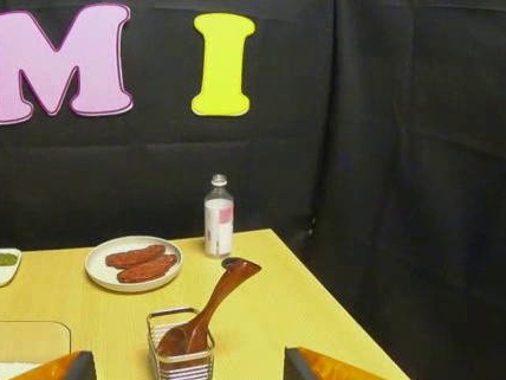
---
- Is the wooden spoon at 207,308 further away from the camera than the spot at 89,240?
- No
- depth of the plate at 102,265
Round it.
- ~72 centimetres
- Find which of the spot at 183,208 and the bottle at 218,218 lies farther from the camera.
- The spot at 183,208
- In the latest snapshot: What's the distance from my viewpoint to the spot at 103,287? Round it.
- ~65 centimetres
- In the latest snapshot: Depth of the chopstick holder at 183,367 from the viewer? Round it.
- ~41 centimetres
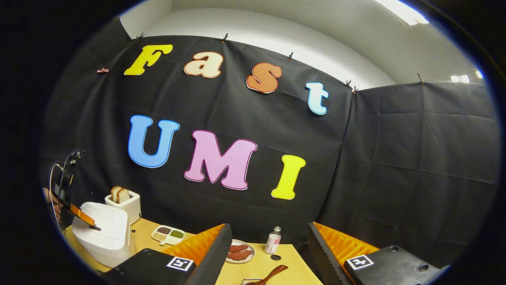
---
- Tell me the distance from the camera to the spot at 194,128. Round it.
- ~80 centimetres
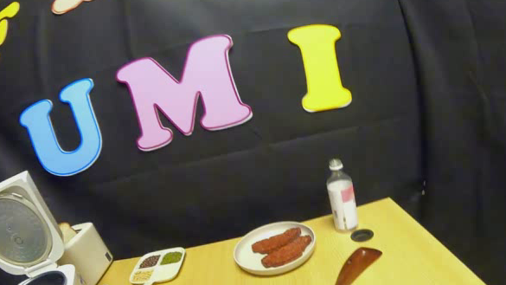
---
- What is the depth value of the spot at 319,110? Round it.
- ~82 centimetres
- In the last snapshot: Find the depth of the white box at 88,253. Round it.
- ~65 centimetres
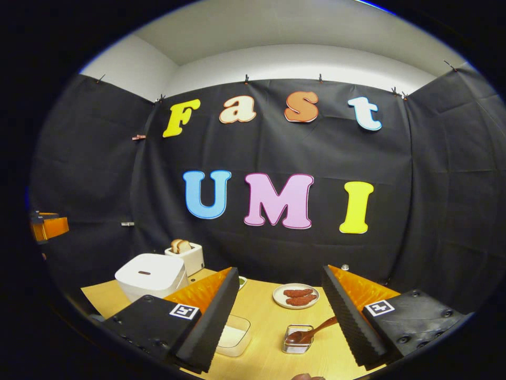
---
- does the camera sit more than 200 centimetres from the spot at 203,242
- No
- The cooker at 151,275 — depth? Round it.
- ~45 centimetres
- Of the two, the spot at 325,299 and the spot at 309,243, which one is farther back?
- The spot at 309,243
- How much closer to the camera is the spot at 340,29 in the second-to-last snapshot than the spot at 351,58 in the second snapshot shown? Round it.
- 49 centimetres
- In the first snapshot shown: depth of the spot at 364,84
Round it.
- ~100 centimetres
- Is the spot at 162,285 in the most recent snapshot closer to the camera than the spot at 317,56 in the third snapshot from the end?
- Yes
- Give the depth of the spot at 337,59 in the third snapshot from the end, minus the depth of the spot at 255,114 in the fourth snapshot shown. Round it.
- 29 centimetres
